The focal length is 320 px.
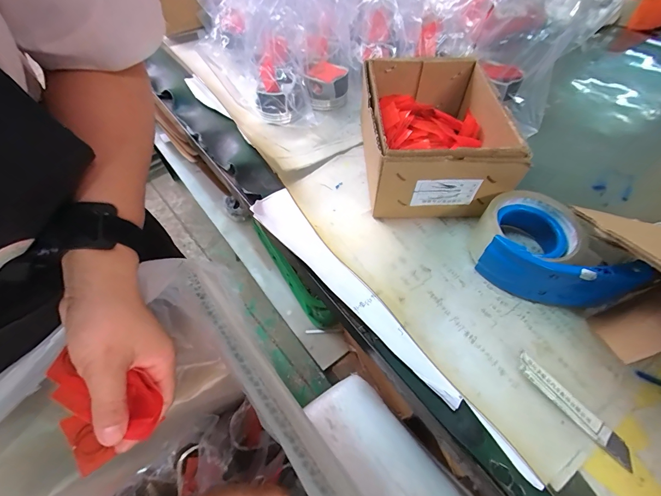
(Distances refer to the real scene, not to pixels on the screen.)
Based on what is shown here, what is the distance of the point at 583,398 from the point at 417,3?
536 mm

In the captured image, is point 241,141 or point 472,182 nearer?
point 472,182

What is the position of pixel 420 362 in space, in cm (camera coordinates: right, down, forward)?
(8.1, 10.2, 28.5)

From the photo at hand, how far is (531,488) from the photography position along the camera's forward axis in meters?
0.24

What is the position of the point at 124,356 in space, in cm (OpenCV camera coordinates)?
(-15.0, 7.9, 23.2)

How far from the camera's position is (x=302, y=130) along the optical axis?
471mm

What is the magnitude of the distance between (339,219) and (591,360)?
28.2 cm

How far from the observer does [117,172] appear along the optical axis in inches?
9.98

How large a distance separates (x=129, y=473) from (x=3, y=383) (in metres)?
0.16

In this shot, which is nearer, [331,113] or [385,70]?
[385,70]

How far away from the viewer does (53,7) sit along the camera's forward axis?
215mm

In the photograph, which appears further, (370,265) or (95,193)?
(370,265)

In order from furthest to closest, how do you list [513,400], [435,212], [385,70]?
[385,70]
[435,212]
[513,400]

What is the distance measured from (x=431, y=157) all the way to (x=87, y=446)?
14.35 inches

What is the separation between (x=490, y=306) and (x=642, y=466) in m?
0.16

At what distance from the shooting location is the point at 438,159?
12.27 inches

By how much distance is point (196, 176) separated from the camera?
103.1cm

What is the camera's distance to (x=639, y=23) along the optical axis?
0.64m

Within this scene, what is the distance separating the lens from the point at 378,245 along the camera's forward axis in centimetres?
36.3

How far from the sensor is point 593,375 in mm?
286

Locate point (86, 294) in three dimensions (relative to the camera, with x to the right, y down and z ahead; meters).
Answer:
(-0.173, 0.033, 0.226)

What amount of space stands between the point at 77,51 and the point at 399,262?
32.4 centimetres

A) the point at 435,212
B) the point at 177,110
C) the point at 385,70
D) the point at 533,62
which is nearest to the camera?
the point at 435,212
